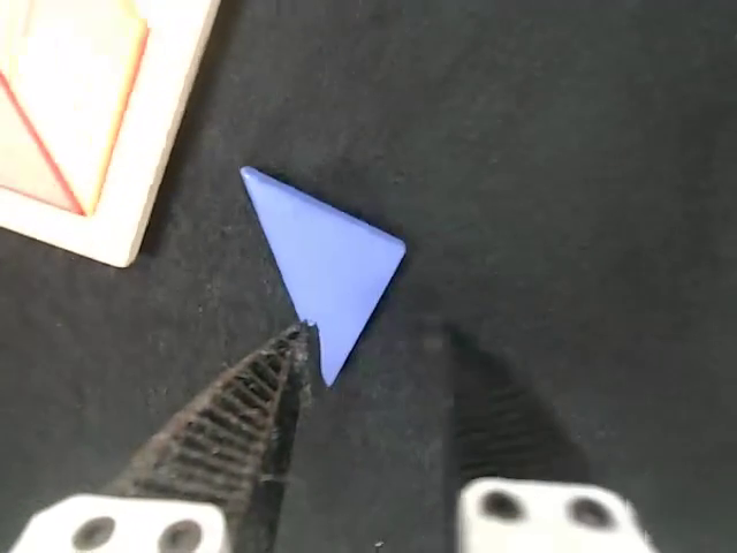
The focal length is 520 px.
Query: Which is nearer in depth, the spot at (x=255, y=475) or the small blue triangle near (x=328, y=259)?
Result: The spot at (x=255, y=475).
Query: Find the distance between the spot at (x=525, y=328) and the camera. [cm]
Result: Approx. 15.9 centimetres.
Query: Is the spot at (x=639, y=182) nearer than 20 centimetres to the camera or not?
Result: Yes.
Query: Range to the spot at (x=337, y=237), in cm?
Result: Approx. 14.1 centimetres.
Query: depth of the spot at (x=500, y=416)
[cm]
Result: Approx. 9.7 centimetres.
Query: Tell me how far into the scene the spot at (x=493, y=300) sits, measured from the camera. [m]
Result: Approx. 0.155 metres.
